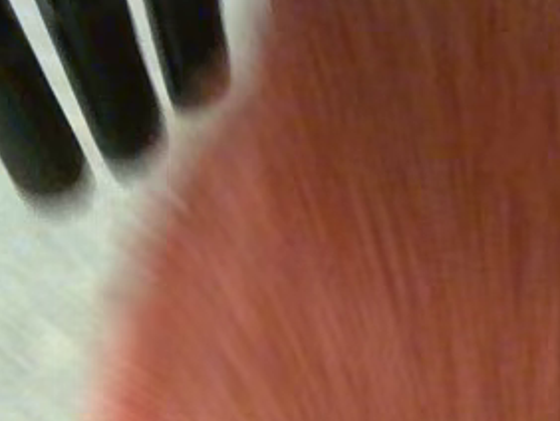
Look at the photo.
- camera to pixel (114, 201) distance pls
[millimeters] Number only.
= 787
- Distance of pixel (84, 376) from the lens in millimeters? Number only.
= 712
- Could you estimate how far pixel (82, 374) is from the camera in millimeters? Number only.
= 712
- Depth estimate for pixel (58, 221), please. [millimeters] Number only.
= 749
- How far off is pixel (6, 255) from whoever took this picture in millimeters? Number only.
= 710
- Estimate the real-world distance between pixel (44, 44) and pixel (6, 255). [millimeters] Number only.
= 225
